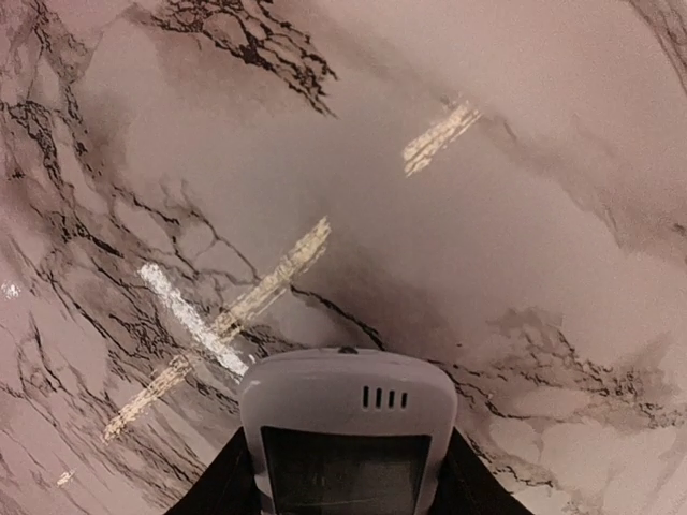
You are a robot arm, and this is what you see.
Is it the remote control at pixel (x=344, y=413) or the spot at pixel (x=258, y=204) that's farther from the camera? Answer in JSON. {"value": "spot at pixel (x=258, y=204)"}
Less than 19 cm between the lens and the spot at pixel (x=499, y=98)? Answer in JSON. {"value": true}
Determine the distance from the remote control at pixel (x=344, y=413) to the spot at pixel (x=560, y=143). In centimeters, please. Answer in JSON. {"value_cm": 8.6}
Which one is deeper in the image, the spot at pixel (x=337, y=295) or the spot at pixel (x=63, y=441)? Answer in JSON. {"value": "spot at pixel (x=63, y=441)"}
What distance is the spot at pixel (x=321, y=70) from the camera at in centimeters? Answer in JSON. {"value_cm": 8.5}
